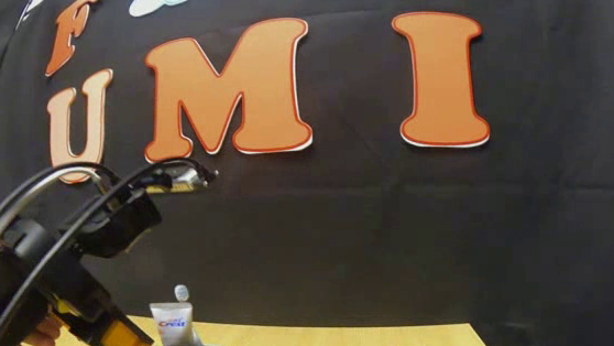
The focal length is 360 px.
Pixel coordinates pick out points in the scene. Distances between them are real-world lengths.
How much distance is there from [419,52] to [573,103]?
0.312 m

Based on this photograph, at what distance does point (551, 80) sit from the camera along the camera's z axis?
53.0 centimetres

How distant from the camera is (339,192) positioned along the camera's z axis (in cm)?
62.6

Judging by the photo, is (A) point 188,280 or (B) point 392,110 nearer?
(B) point 392,110

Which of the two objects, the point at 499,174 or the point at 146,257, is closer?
the point at 499,174

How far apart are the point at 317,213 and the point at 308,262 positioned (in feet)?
0.356

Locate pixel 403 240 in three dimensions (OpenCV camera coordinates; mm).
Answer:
(172, 134, 600)

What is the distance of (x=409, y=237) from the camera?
597 mm

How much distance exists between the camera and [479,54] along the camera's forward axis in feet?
1.856

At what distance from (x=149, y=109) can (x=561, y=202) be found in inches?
33.82

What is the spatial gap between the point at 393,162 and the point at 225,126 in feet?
1.072

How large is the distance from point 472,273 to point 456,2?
0.602 metres

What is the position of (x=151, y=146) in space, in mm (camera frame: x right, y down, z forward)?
(-337, -81, 718)

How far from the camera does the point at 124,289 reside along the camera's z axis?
2.442ft

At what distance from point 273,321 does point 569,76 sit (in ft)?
2.693

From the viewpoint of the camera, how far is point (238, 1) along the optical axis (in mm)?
682

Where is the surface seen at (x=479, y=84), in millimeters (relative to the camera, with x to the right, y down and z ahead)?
(300, -198, 567)

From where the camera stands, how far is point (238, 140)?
26.31 inches

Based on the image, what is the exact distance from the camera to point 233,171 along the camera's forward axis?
0.674 m

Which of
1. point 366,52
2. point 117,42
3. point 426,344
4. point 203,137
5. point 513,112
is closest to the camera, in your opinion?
point 426,344

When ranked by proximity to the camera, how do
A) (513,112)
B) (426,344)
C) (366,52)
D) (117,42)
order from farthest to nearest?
(117,42) → (366,52) → (513,112) → (426,344)

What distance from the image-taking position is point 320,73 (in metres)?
0.633
